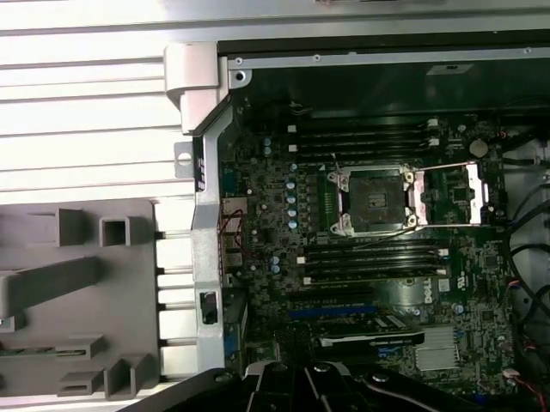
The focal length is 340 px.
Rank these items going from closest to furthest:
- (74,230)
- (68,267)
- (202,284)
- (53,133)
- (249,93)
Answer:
1. (202,284)
2. (249,93)
3. (68,267)
4. (74,230)
5. (53,133)

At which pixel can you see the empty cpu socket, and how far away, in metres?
[378,198], 0.362 metres

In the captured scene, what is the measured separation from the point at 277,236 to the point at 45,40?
0.345m

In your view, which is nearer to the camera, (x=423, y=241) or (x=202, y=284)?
(x=202, y=284)

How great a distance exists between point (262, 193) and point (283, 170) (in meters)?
0.033

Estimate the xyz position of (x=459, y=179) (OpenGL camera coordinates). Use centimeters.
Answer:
(20.1, 3.2, -36.7)

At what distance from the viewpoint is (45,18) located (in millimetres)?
385

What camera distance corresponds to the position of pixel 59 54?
1.261ft

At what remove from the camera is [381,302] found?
0.361 m

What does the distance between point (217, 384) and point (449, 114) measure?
373mm

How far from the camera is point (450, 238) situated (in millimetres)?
365

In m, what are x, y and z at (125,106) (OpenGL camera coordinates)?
(-0.167, 0.117, -0.384)

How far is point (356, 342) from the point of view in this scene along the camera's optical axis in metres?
0.290

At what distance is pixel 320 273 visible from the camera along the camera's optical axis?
0.357 metres

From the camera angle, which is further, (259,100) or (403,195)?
(403,195)

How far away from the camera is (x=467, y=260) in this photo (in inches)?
14.35

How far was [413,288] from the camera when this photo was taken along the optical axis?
363mm

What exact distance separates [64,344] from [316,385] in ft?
1.198
